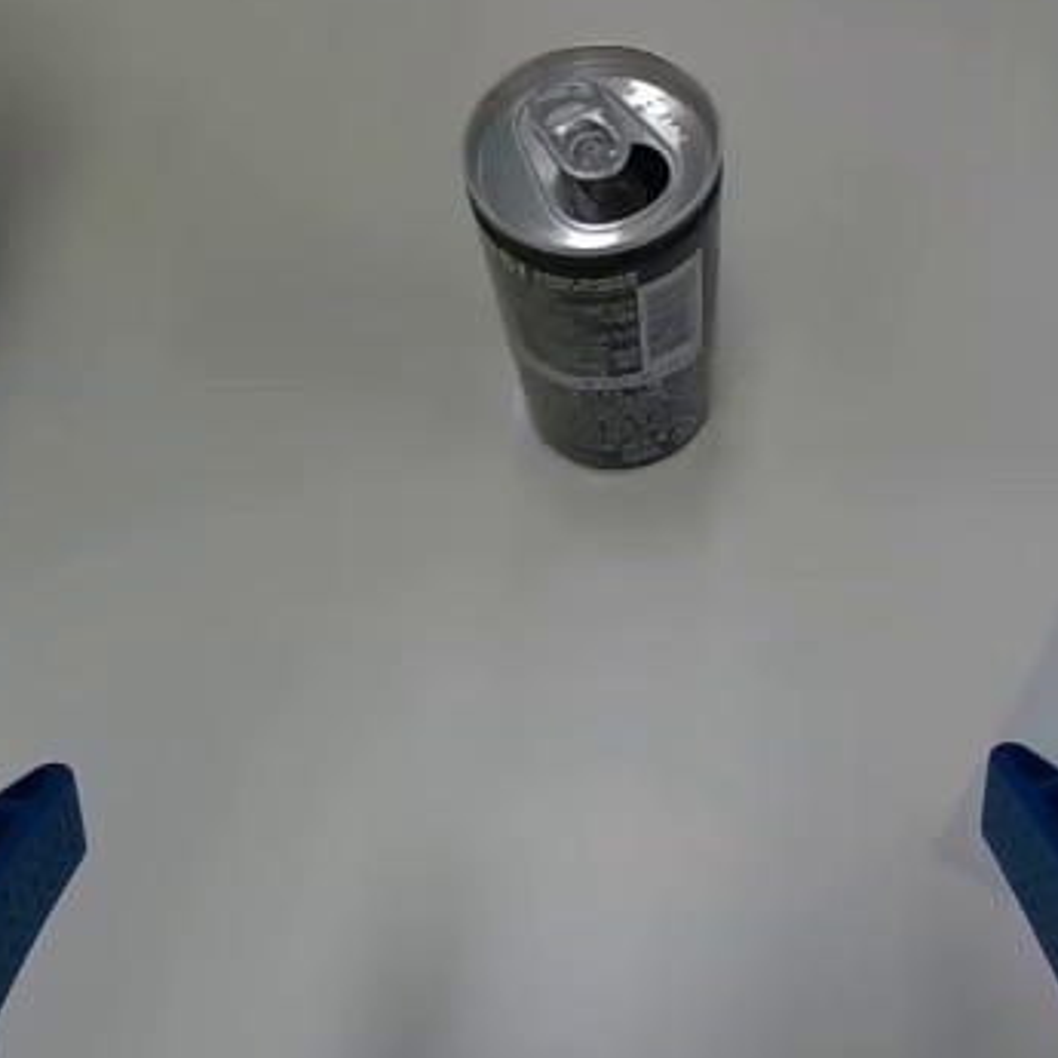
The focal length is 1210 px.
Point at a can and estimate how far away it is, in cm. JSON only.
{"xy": [596, 210], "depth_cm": 23.7}
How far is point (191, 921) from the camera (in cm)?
28.9
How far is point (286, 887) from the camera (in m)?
0.290
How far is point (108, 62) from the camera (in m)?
0.411
